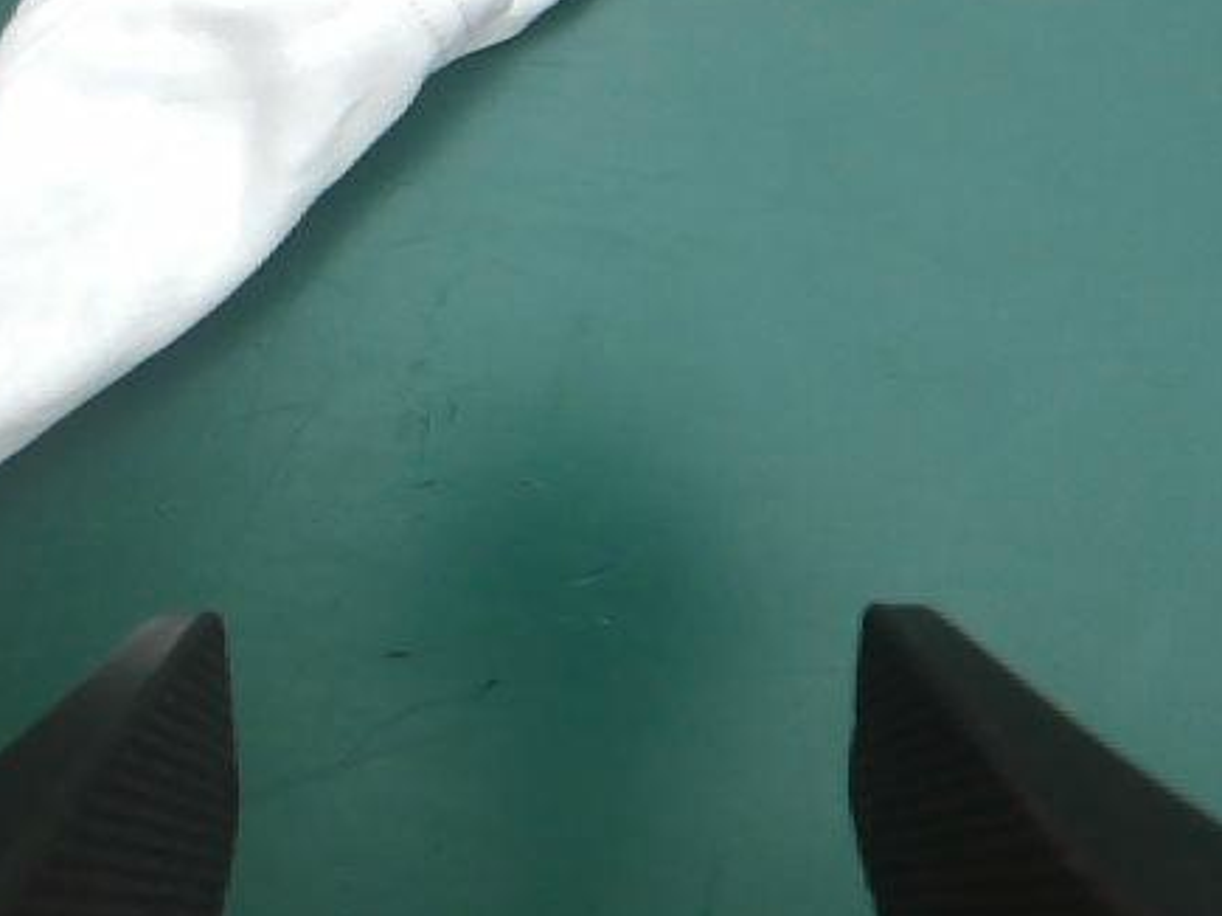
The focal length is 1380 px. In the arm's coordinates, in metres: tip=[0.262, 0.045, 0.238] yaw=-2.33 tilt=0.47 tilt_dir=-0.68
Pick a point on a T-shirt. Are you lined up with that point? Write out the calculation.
T-shirt: pixel (125, 130)
Spot straight below the gripper: (545, 586)
Offset right in the image ≈ -0.090 m
Offset up in the image ≈ 0.091 m
Image right, in the arm's axes = (cos(yaw), sin(yaw)) = (cos(-2.33), sin(-2.33)) = (-0.688, -0.725)
Image up, in the arm's axes = (-sin(yaw), cos(yaw)) = (0.725, -0.688)
Move = offset right × image right + offset up × image up = -0.090 × (-0.688, -0.725) + 0.091 × (0.725, -0.688) = (0.128, 0.003) m
New position = tip + move = (0.262, 0.045) + (0.128, 0.003) = (0.390, 0.048) m
Distance to move = √(0.128² + 0.003²) = 0.128 m
Lined up (within 0.02 m)? 0.128 ≥ 0.02, so no
